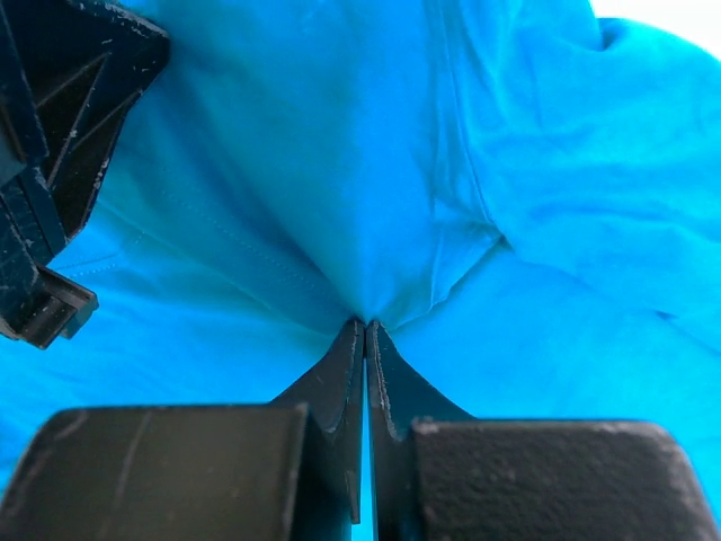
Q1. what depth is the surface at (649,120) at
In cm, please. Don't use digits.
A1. Fifteen centimetres.

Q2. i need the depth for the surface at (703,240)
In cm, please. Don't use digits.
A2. Sixteen centimetres.

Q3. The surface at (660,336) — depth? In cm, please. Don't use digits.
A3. Nineteen centimetres.

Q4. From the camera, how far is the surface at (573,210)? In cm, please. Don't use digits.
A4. Sixteen centimetres.

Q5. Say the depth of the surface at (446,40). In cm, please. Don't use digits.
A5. Thirteen centimetres.

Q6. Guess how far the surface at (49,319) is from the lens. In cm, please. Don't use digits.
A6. Nine centimetres.

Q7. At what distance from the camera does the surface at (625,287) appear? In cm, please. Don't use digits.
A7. Seventeen centimetres.

